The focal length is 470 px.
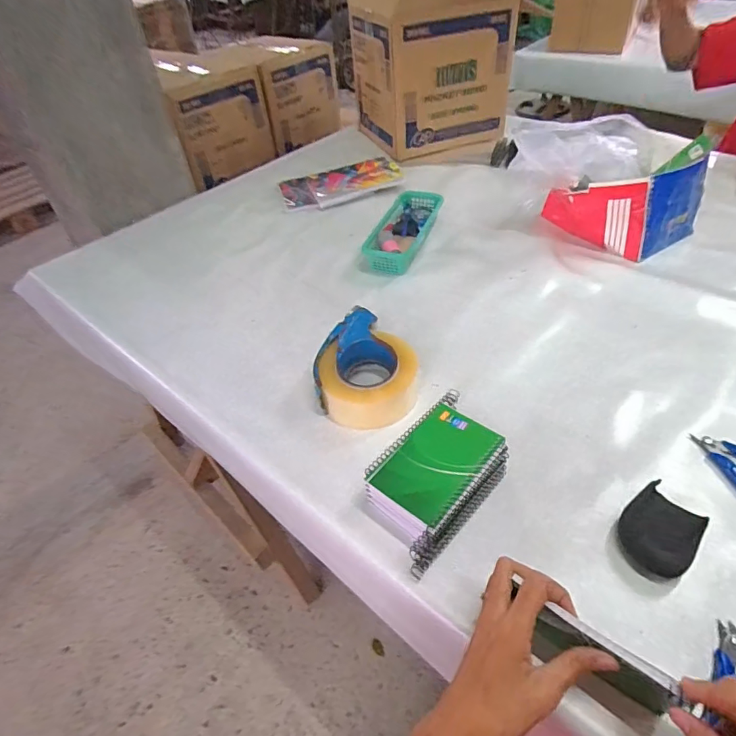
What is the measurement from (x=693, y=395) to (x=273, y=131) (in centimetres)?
113.4

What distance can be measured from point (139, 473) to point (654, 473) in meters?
1.238

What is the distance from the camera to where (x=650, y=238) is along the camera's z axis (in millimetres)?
756

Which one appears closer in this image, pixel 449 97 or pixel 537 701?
pixel 537 701

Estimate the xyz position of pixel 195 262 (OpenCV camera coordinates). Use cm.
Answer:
(-30.1, -18.3, 82.6)

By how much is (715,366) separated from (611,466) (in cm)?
24.2

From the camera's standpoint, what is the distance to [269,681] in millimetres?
1048

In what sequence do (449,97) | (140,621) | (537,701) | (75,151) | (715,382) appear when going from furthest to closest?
(140,621) > (449,97) > (75,151) > (715,382) > (537,701)

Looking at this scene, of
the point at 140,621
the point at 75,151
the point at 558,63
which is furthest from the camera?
the point at 558,63

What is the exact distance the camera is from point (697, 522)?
1.501 ft

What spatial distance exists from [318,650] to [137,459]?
0.691m

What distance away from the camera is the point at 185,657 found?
1.079 metres

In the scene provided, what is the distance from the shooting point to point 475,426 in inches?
19.85

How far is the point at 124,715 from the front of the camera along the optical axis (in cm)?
98.6

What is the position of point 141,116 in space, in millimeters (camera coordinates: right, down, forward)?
(-456, -506, 951)

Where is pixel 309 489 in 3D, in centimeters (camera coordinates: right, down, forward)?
(-6.4, 13.2, 51.5)

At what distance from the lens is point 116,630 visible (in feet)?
3.629

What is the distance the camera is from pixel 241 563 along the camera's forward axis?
1.208 meters

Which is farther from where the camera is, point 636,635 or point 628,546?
point 628,546

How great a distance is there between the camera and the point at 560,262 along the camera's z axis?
747 mm

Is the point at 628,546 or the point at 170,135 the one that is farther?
the point at 170,135

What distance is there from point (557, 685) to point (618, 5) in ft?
6.230

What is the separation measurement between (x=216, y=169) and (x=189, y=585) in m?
1.036
